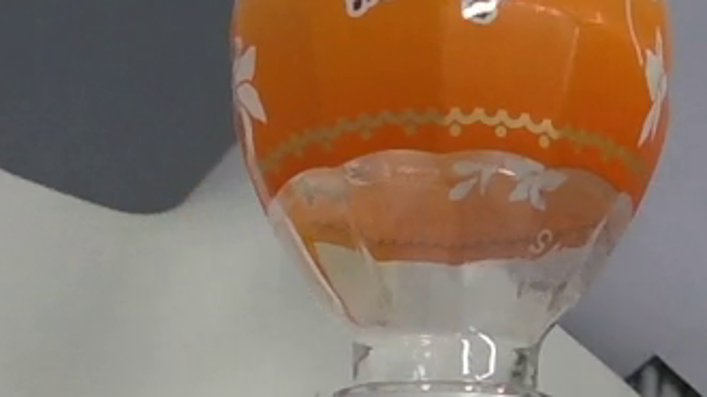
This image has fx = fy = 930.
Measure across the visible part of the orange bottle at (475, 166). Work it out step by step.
Physical size ≈ 5.5 cm
Opposite edges: (248, 166), (654, 166)
Size in pixels = 654 − 248 = 406 px
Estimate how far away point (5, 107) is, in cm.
44.6
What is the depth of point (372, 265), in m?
0.122
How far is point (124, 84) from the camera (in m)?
0.437
